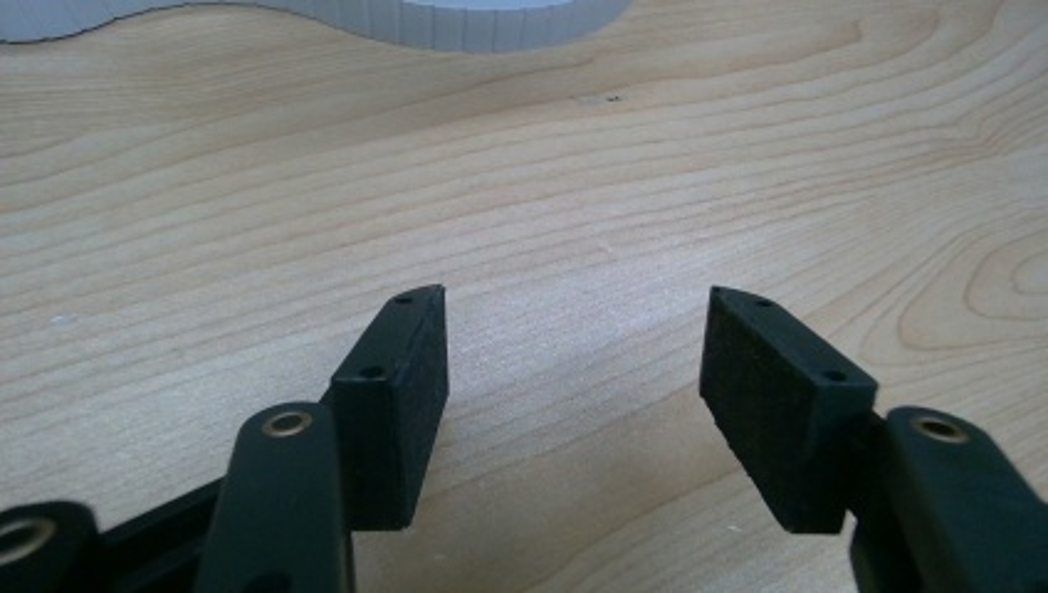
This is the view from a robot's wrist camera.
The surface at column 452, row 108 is 0.0cm above the table.
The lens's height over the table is 11.3cm.
